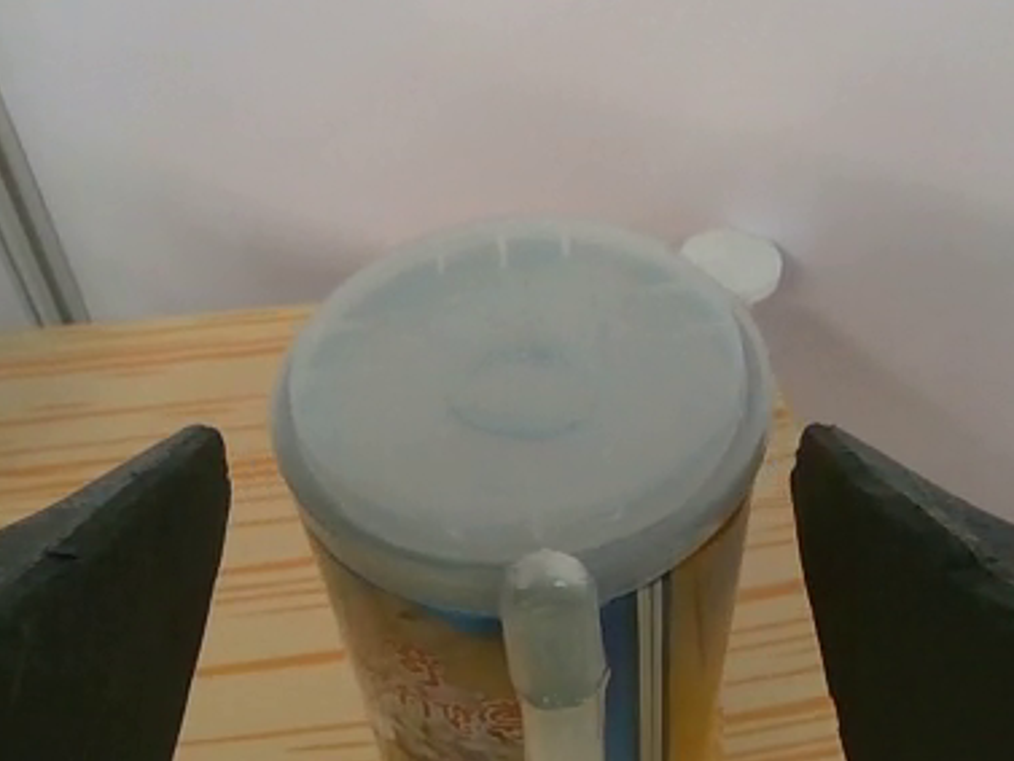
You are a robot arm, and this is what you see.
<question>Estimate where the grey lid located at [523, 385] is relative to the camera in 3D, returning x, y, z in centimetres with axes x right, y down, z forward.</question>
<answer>(0.0, 0.7, 13.2)</answer>
